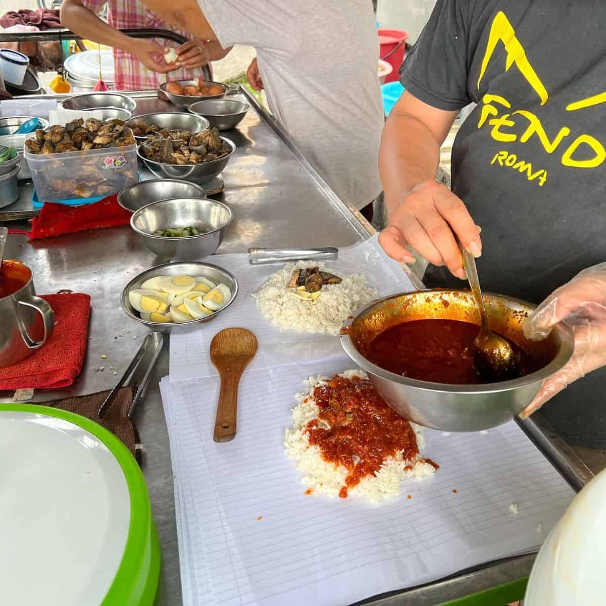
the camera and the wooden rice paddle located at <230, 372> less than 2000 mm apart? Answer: Yes
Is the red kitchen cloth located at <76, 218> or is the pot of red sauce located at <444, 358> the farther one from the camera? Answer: The red kitchen cloth sits farther back.
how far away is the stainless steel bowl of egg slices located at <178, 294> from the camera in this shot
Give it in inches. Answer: Estimated at 48.5 in.
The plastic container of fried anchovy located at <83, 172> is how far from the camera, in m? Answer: About 1.525 m from the camera.
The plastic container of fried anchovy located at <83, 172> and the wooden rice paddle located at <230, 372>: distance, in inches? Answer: It comes to 24.1 in.
